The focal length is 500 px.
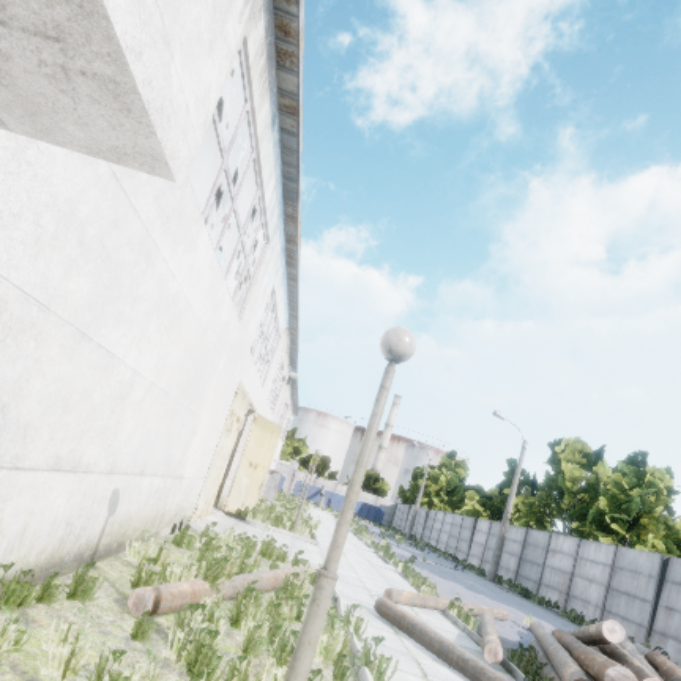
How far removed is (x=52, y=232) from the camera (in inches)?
148

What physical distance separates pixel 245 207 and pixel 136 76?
12025 mm

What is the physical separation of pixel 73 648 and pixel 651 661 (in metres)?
10.2

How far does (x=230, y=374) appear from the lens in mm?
12071

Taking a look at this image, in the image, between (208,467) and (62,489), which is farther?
(208,467)

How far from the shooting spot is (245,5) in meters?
6.45

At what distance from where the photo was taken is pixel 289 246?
1425 centimetres

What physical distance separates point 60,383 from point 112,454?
2.00 metres

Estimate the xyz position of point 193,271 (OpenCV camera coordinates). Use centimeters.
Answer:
(-213, -95, 722)

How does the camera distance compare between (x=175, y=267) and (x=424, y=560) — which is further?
(x=424, y=560)

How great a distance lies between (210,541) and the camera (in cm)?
921

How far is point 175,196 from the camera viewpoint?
19.3ft

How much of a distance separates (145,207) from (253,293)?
6.69m

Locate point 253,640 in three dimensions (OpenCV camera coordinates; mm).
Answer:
(-956, 3267, 5072)

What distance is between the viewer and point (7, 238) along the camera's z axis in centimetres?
329

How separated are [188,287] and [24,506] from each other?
376cm

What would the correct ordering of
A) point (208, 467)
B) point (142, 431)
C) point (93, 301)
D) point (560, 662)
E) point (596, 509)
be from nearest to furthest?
1. point (93, 301)
2. point (142, 431)
3. point (560, 662)
4. point (208, 467)
5. point (596, 509)

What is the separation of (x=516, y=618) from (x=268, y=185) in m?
15.3

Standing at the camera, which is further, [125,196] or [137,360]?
[137,360]

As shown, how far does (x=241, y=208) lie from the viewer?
13.3 metres

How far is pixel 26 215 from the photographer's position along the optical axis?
342cm

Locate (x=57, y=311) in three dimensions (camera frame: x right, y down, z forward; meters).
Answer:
(-2.37, -0.23, 4.07)

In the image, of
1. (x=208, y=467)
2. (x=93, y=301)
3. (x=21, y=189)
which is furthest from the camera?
(x=208, y=467)
